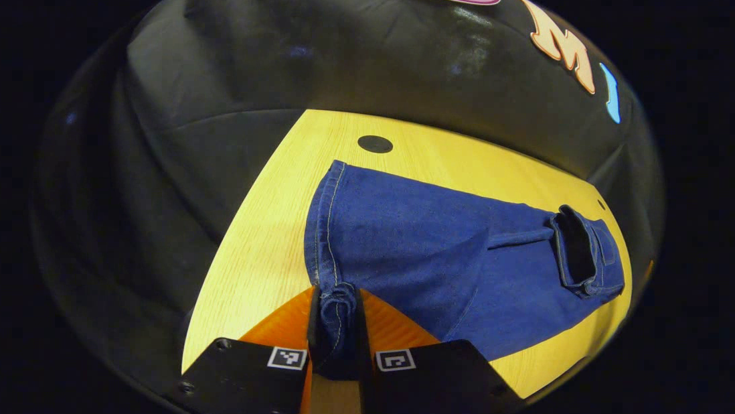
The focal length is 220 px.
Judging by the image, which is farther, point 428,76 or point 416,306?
point 428,76

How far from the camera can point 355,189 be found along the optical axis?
0.744 ft

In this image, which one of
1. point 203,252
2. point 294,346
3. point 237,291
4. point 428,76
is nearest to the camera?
point 294,346

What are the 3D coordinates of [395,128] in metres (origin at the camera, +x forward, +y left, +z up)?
(0.389, -0.058, 0.171)

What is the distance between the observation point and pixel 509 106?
0.341 m

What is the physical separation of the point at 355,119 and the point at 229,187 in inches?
15.81

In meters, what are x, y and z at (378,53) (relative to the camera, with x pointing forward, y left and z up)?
(0.288, -0.031, 0.309)

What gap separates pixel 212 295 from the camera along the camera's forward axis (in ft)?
0.418

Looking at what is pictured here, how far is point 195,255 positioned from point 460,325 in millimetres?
658

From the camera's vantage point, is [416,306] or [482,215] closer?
[416,306]

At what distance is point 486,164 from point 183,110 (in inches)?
26.84

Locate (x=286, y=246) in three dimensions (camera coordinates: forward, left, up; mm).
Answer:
(179, 72, -41)

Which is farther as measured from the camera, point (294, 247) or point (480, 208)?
point (480, 208)

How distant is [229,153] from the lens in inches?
17.89

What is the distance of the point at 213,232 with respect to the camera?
0.530m

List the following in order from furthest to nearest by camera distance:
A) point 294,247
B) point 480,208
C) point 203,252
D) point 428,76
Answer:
point 203,252
point 428,76
point 480,208
point 294,247

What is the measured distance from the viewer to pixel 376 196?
224mm

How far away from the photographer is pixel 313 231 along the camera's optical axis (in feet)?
0.598

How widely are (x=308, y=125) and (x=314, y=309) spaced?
1.147 ft

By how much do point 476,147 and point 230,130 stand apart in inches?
22.18

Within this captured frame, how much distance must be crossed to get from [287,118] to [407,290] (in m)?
0.444

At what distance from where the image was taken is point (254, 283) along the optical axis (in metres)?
0.147

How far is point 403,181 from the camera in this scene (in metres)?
0.252
